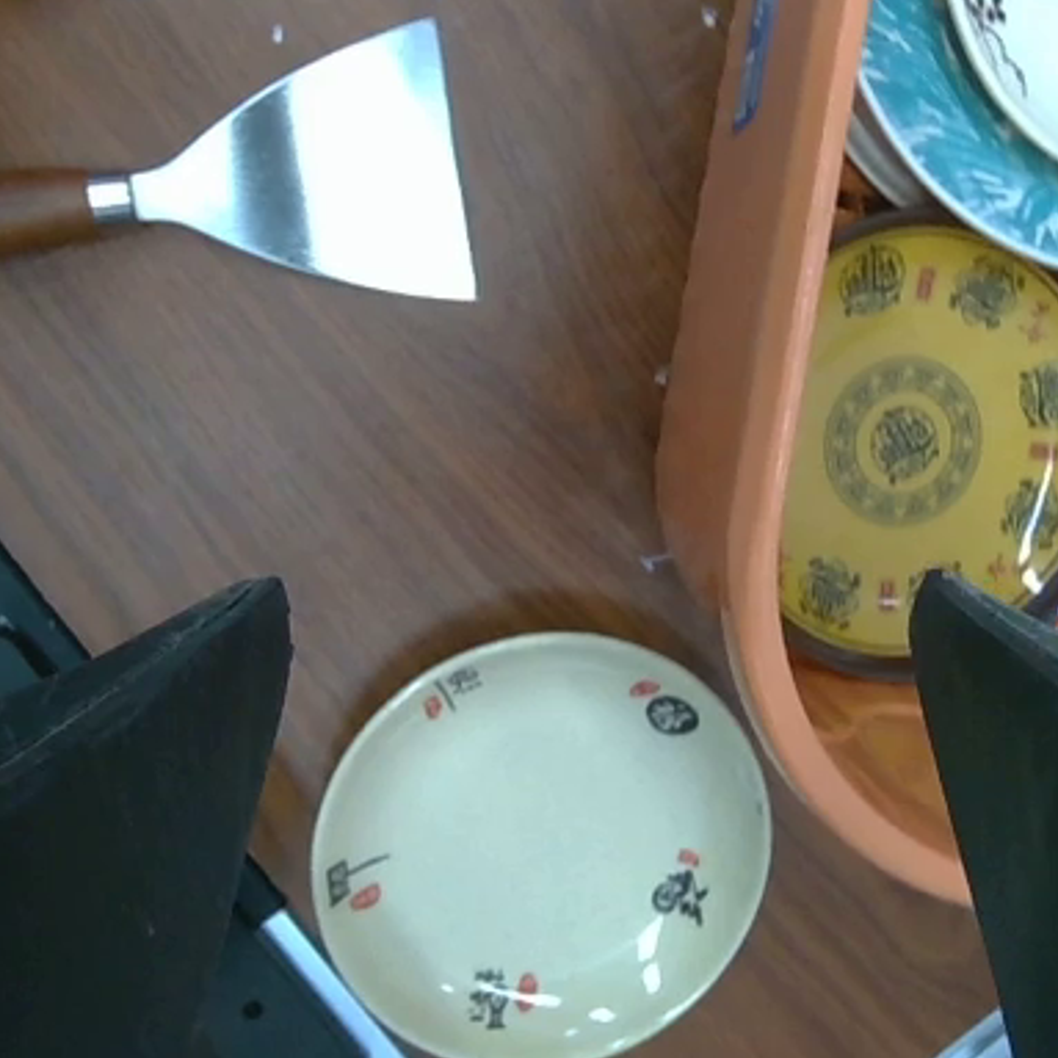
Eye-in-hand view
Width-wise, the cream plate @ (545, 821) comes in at 15 cm.
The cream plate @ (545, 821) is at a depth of 37 cm.
